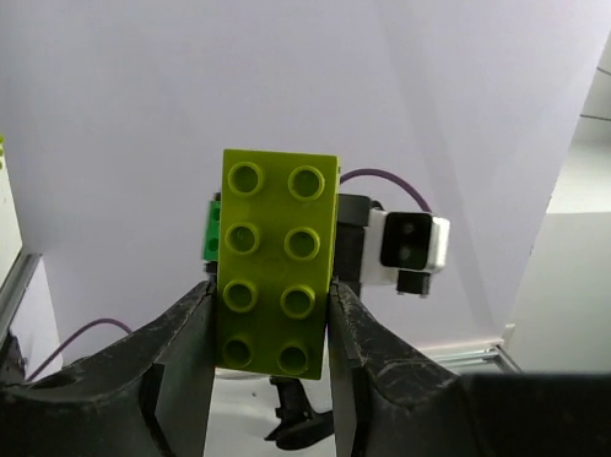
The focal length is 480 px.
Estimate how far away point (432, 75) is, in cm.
77.0
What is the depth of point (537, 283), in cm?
113.8
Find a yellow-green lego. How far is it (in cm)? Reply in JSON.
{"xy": [279, 196], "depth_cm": 13.7}
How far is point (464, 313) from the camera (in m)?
1.04
